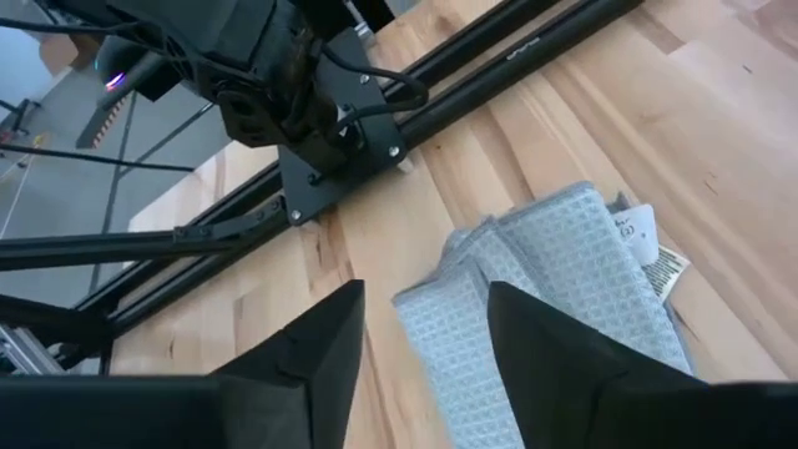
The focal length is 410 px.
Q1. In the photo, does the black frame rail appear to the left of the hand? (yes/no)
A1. yes

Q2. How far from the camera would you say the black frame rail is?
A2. 39.4 cm or so.

